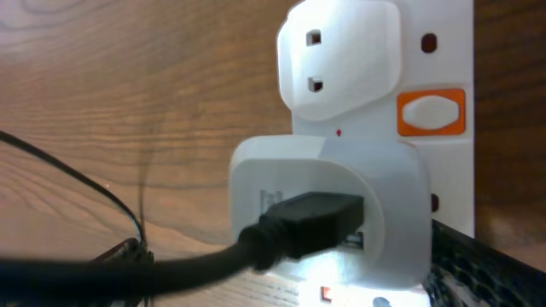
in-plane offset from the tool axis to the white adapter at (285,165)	5 millimeters right; 32 millimeters up.
